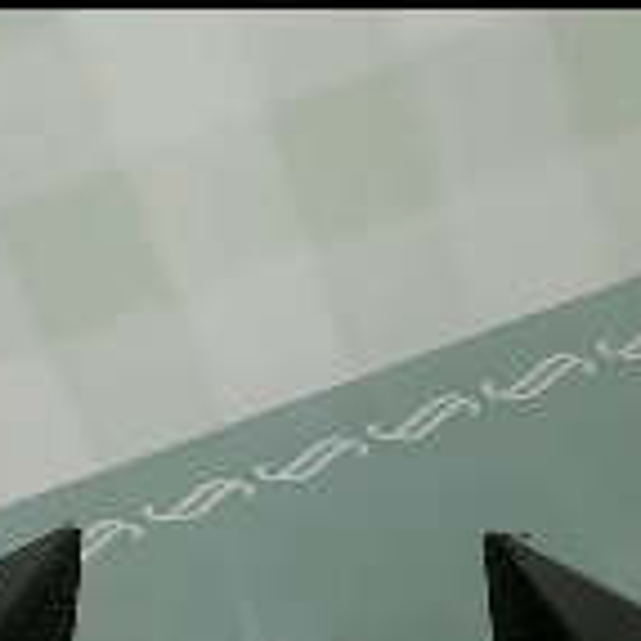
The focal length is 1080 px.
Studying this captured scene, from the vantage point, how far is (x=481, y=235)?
306 mm

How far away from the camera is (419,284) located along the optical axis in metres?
0.307

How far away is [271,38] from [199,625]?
0.170 metres

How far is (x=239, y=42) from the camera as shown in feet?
0.952

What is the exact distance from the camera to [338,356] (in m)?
0.308

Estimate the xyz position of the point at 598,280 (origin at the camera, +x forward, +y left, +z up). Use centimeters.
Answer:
(31.2, -8.0, 1.1)

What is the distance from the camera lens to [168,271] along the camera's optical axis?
299 mm

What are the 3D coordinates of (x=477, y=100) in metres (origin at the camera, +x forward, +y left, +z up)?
(0.299, -0.043, 0.060)

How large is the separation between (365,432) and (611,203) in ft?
0.312

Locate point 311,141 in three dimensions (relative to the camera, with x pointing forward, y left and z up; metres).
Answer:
(0.297, 0.002, 0.049)

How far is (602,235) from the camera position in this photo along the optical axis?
1.017 feet

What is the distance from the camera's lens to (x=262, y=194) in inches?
11.74

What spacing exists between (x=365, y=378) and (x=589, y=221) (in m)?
0.077

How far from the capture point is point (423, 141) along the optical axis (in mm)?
300

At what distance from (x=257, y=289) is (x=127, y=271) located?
0.036 meters

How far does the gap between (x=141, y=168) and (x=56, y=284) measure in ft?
0.130

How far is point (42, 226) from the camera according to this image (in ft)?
0.963

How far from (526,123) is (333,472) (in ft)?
0.370
